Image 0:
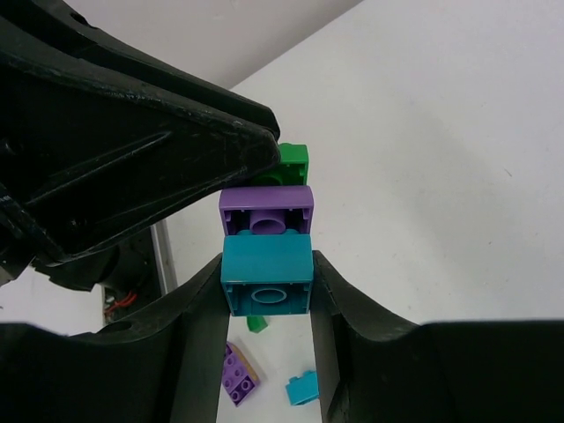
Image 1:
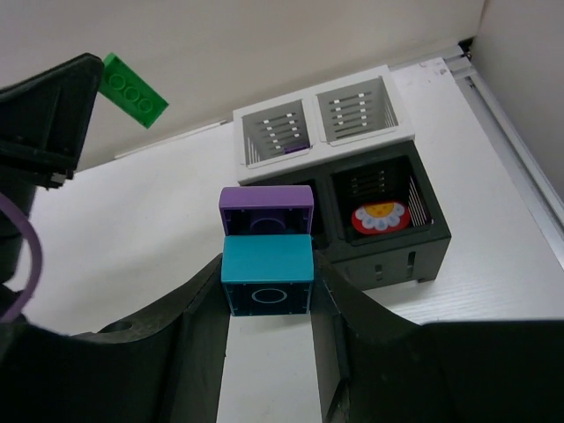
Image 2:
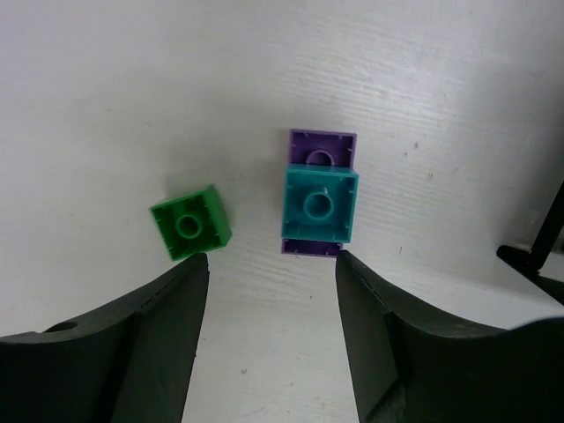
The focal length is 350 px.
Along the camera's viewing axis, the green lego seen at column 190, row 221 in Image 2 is 0.188 m out.
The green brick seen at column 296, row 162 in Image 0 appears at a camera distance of 0.130 m.
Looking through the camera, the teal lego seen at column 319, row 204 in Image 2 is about 0.156 m away.
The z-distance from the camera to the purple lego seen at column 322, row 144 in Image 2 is 0.167 m.
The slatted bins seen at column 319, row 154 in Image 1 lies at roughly 0.357 m from the camera.
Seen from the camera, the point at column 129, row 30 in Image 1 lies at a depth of 0.471 m.
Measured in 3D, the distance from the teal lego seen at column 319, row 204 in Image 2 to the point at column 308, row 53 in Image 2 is 0.079 m.
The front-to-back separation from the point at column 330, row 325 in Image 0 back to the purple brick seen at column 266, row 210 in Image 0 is 0.052 m.
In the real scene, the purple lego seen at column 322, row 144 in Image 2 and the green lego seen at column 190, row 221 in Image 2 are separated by 0.081 m, point to point.
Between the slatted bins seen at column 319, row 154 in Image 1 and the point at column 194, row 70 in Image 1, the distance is 0.301 m.
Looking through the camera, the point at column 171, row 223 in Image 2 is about 0.185 m away.
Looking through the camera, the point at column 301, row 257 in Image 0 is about 0.126 m away.
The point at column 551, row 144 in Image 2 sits 0.180 m from the camera.
